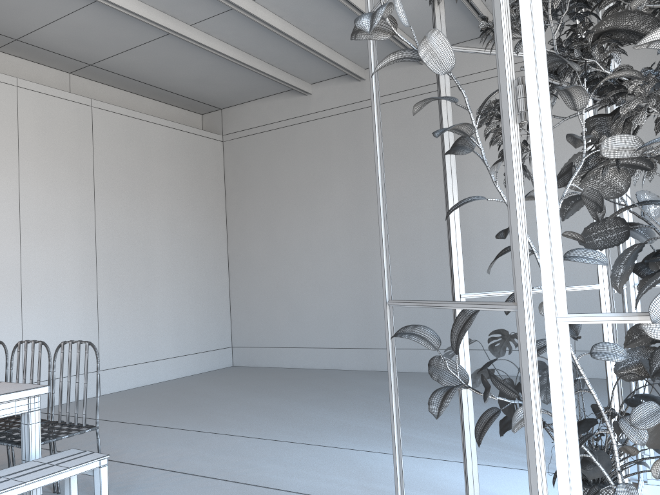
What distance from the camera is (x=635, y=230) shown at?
97.0 inches

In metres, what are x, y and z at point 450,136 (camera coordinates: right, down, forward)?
(0.53, -0.49, 2.50)

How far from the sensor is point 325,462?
13.2ft

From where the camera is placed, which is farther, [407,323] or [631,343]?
[407,323]

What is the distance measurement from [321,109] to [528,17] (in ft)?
24.6

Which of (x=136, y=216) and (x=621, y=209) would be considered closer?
(x=621, y=209)

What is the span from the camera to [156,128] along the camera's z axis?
8.46 metres

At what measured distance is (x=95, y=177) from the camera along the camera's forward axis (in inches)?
295

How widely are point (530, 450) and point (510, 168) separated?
26.3 inches

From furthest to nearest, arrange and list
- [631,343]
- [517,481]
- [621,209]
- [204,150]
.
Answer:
[204,150], [517,481], [631,343], [621,209]

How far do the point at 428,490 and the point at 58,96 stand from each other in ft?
21.0

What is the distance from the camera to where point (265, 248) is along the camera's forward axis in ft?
30.0

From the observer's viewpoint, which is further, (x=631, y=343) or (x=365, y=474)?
(x=365, y=474)

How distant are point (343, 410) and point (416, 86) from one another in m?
4.54

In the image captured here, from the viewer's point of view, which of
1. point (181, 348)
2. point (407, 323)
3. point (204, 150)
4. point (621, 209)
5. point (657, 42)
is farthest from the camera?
point (204, 150)

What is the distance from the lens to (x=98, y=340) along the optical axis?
7.34 meters

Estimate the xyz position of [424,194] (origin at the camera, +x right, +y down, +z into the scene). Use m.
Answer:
(1.28, -0.71, 7.74)

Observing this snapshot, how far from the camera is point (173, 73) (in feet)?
26.3

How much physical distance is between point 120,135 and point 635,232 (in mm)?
7031

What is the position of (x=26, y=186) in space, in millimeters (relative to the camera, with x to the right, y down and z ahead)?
(-3549, -713, 6688)

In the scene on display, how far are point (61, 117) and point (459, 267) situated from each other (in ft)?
20.8

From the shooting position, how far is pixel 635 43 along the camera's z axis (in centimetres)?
220

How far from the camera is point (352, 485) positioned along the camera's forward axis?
3538mm
